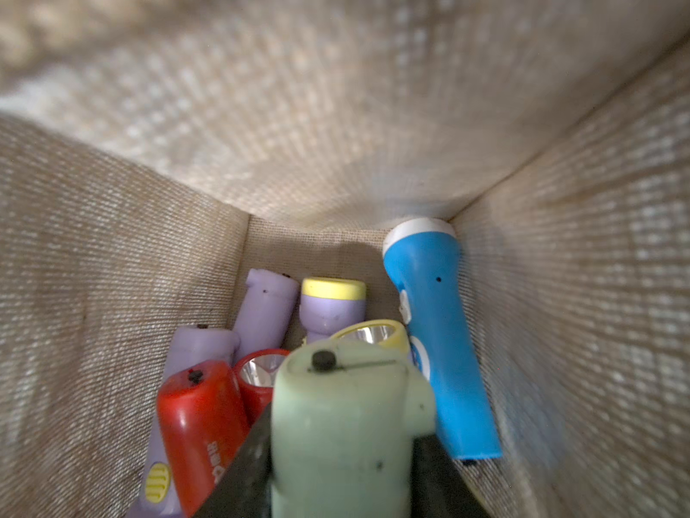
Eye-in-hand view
If a card slides sideways across the lens and the red flashlight near column 200, row 421 is still visible after the blue flashlight near column 433, row 341 is hidden, which side did the card come from, right or left?
right
Scanning the image from left to right, is the blue flashlight near column 433, row 341 passed before the red flashlight near column 200, row 421?
no
